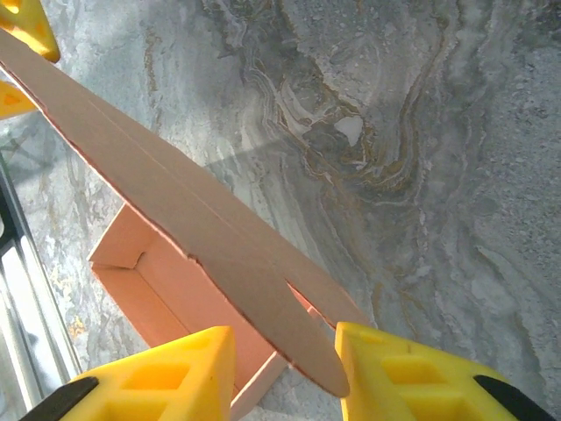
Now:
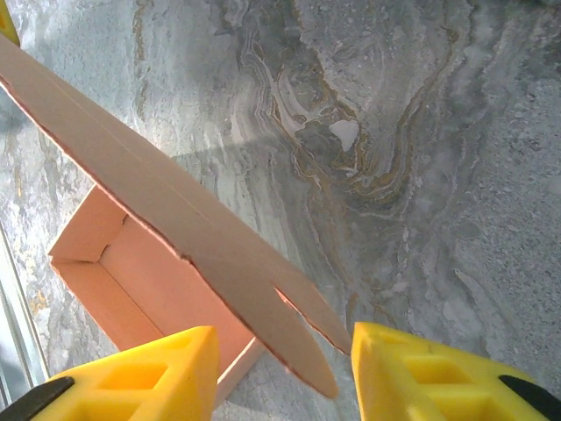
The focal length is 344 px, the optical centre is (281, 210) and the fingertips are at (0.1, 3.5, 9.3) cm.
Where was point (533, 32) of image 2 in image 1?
[522, 7]
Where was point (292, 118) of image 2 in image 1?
[298, 122]
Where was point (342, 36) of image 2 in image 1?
[336, 40]
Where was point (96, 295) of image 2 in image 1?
[133, 300]
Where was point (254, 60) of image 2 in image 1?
[257, 75]
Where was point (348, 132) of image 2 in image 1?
[353, 128]
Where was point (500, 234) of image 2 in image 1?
[520, 205]
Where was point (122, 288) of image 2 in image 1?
[156, 293]
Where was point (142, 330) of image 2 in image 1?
[176, 334]
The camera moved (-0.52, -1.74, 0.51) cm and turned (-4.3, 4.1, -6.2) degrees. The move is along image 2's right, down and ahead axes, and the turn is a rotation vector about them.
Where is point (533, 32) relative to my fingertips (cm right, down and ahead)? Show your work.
Match in image 1: (522, 7)
Lens distortion: small
Without the rotation = (522, 7) rotated by (4.3, -4.1, 6.2) degrees = (518, 8)
Parallax in y = 8 - 32 = -24 px
Pixels from centre = 8 - 210 = -202 px
Depth = (focal length · move down - pixels from centre · move ahead) / parallax = (344 · (-1.74) - (-202) · 0.51) / (-24) = (-598.56 - (-103.02)) / (-24) = -495.54 / (-24) = 20.6 cm
Right of the camera ≈ 15.3 cm
Down from the camera ≈ -10.8 cm
Offset = (right, down, depth) - fingertips = (15.3, -10.8, 20.6) - (0.1, 3.5, 9.3) = (15.2, -14.3, 11.3) cm
Would closing now pinch that exact spot? no
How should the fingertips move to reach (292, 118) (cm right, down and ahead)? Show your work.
Match in image 1: (298, 122)
Lens distortion: small
Without the rotation = (298, 122) rotated by (4.3, -4.1, 6.2) degrees = (285, 95)
Parallax in y = 95 - 118 = -23 px
Pixels from centre = 95 - 210 = -115 px
Depth = (focal length · move down - pixels from centre · move ahead) / parallax = (344 · (-1.74) - (-115) · 0.51) / (-23) = (-598.56 - (-58.65)) / (-23) = -539.91 / (-23) = 23.5 cm
Right of the camera = (x - centre x) · depth / focal length = (292 - 281) · 23.5 / 344 = 0.8 cm
Down from the camera = (y - centre y) · depth / focal length = (118 - 210) · 23.5 / 344 = -6.3 cm
Offset = (right, down, depth) - fingertips = (0.8, -6.3, 23.5) - (0.1, 3.5, 9.3) = (0.7, -9.8, 14.2) cm
Would closing now pinch that exact spot? no
